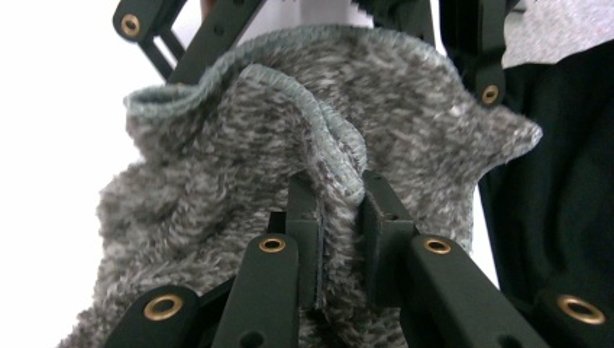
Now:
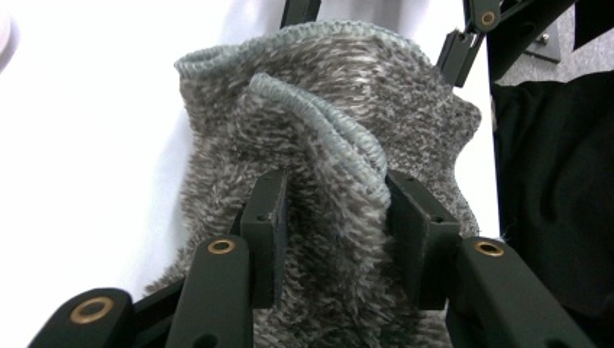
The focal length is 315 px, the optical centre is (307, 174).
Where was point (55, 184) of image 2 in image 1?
out of view
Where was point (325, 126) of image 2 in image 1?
moved
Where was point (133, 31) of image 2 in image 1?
out of view
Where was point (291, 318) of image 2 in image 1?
out of view
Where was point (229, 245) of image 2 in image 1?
on the gripper
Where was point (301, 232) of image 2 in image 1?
out of view
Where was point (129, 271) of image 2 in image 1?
out of view
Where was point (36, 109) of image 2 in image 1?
out of view
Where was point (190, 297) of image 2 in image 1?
on the gripper
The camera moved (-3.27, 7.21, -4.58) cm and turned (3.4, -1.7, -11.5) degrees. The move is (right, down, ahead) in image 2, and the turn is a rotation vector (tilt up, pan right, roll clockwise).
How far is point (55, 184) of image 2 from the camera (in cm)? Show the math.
In image 1: out of view, so can't triangulate
Estimated depth ≈ 15.3 cm
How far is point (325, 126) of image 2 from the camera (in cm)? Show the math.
In image 1: it moved, so can't triangulate
Estimated depth ≈ 9.3 cm
